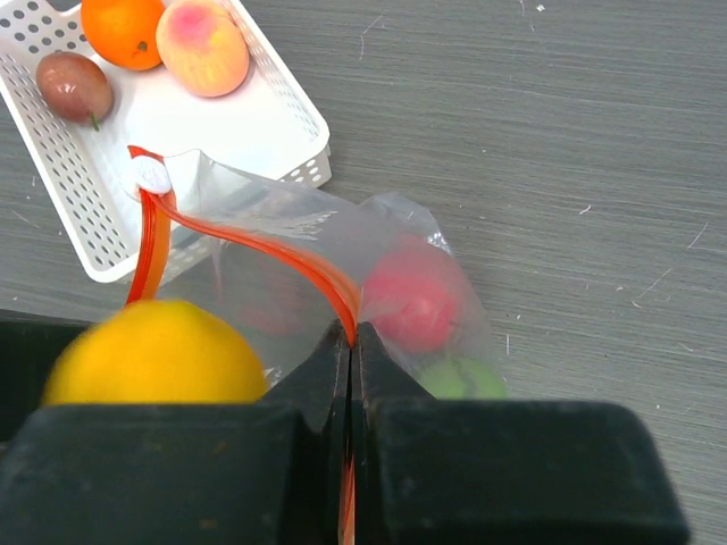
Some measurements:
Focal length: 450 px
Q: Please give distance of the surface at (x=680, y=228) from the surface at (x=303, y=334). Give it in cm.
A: 33.3 cm
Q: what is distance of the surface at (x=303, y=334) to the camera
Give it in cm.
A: 38.4 cm
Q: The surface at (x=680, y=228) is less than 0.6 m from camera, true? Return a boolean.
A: True
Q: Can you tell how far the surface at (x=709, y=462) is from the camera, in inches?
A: 13.2 in
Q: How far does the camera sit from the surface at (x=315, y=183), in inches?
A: 15.5 in
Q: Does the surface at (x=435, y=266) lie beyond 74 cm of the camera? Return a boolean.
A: False
